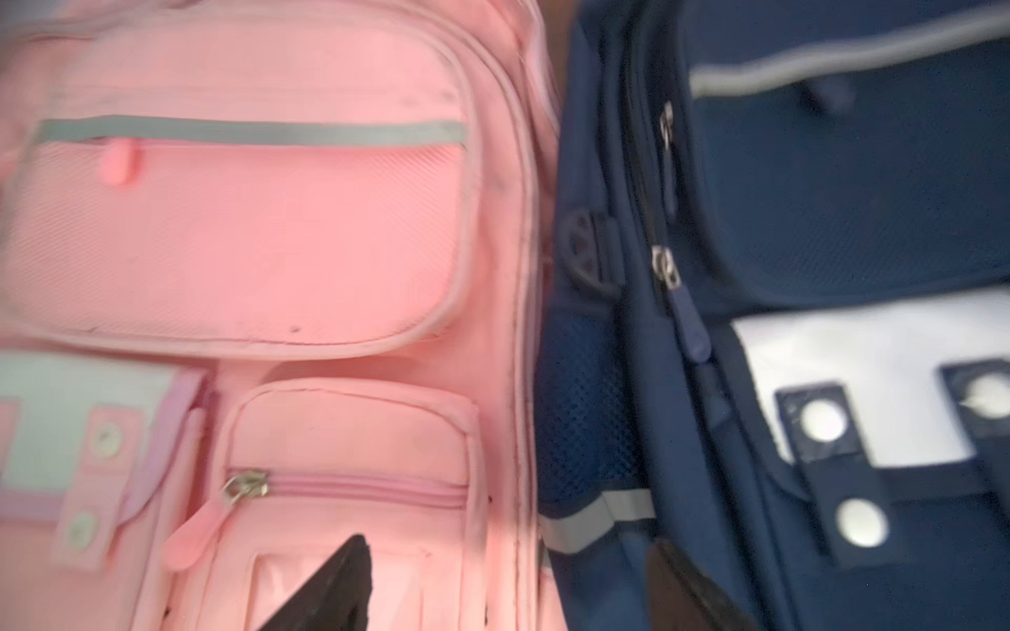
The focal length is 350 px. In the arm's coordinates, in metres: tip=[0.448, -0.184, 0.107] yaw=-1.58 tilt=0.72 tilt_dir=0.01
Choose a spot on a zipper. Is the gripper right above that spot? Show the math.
Zipper: pixel (250, 482)
Going straight down, the gripper lands at: (506, 480)
Offset right in the image ≈ -0.107 m
Offset up in the image ≈ 0.000 m
Image right, in the arm's axes = (cos(yaw), sin(yaw)) = (cos(-1.58), sin(-1.58)) = (-0.009, -1.000)
Image up, in the arm's axes = (-sin(yaw), cos(yaw)) = (1.000, -0.009)
Move = offset right × image right + offset up × image up = -0.107 × (-0.009, -1.000) + 0.000 × (1.000, -0.009) = (0.001, 0.107) m
Goal = tip + move = (0.448, -0.184) + (0.001, 0.107) = (0.449, -0.077) m
Length of the move = √(0.001² + 0.107²) = 0.107 m
Lined up (within 0.02 m)? 0.107 ≥ 0.02, so no
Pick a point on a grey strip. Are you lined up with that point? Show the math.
Grey strip: pixel (720, 77)
Going straight down, the gripper lands at: (506, 480)
Offset right in the image ≈ 0.102 m
Offset up in the image ≈ 0.172 m
Image right, in the arm's axes = (cos(yaw), sin(yaw)) = (cos(-1.58), sin(-1.58)) = (-0.009, -1.000)
Image up, in the arm's axes = (-sin(yaw), cos(yaw)) = (1.000, -0.009)
Move = offset right × image right + offset up × image up = 0.102 × (-0.009, -1.000) + 0.172 × (1.000, -0.009) = (0.171, -0.104) m
Goal = tip + move = (0.448, -0.184) + (0.171, -0.104) = (0.619, -0.288) m
Length of the move = √(0.171² + (-0.104)²) = 0.200 m
Lined up (within 0.02 m)? 0.200 ≥ 0.02, so no
